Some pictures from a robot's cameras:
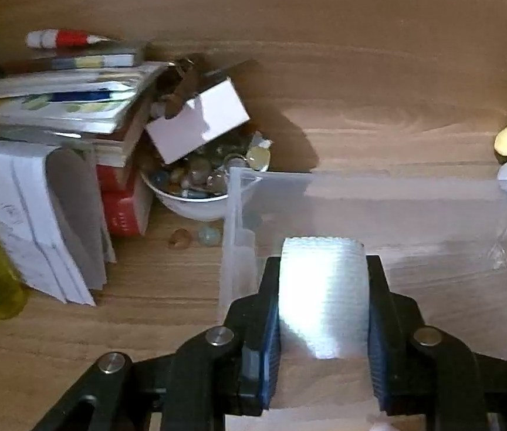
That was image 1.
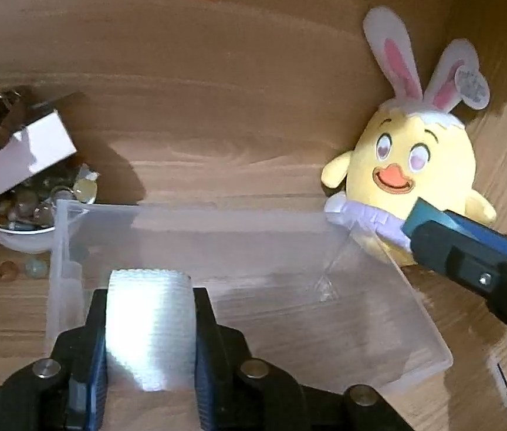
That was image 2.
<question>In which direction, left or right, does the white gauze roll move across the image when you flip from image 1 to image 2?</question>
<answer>left</answer>
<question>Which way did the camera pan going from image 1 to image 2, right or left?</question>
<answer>right</answer>
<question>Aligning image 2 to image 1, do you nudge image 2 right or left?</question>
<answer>right</answer>
